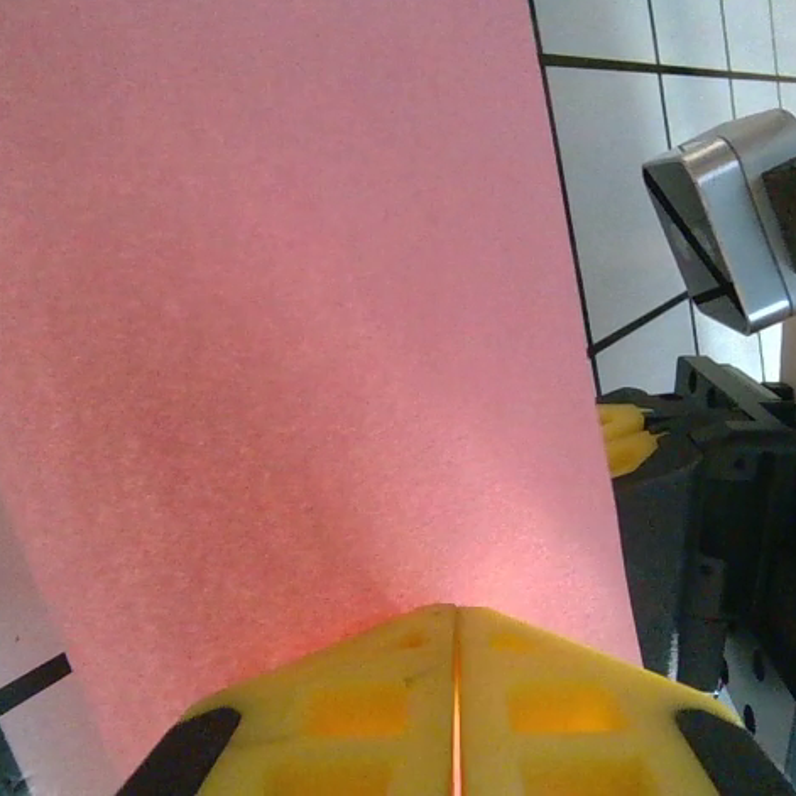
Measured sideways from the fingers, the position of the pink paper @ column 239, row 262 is 0.041 meters to the left.
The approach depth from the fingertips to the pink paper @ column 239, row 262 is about 0.058 meters.
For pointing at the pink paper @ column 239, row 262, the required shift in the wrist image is up.
